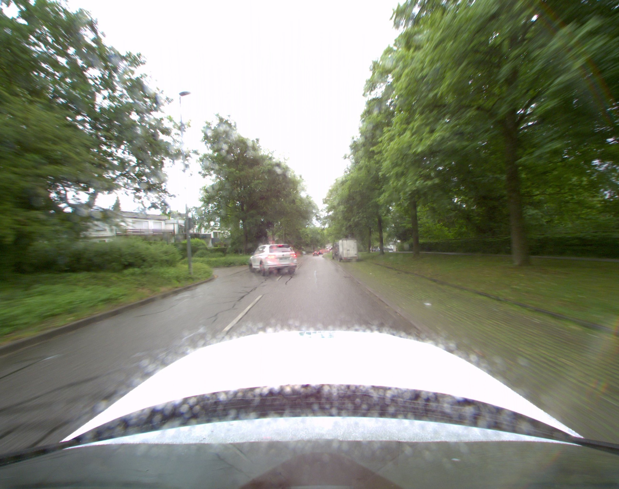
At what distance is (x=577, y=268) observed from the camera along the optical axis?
21.9 ft

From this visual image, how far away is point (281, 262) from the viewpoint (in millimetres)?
11550

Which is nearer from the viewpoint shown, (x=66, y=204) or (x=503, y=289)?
(x=503, y=289)

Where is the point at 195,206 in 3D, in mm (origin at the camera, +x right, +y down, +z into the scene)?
(-13313, -4118, 26126)

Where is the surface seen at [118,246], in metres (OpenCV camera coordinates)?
(-8.01, 0.15, 9.48)

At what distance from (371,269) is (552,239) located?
893cm

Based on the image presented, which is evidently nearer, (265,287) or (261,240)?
(265,287)

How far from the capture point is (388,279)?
9306mm

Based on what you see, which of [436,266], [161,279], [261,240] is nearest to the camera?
[161,279]

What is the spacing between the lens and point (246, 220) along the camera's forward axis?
2565cm

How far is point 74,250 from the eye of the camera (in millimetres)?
8989

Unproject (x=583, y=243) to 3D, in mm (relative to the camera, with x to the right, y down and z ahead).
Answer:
(12281, 8, 10553)

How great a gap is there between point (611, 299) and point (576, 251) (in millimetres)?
9406

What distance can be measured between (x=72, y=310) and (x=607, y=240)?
19470mm

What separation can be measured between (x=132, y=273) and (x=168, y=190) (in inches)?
324

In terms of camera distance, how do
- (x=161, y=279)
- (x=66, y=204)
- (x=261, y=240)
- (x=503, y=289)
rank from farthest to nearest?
(x=261, y=240) > (x=161, y=279) > (x=66, y=204) > (x=503, y=289)

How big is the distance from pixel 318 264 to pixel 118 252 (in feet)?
40.8

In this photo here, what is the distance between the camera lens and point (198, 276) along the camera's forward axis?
448 inches

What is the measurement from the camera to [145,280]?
869cm

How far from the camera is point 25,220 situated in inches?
226

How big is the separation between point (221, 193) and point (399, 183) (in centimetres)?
2134

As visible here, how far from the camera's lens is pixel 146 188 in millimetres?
13200

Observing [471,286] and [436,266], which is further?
[436,266]
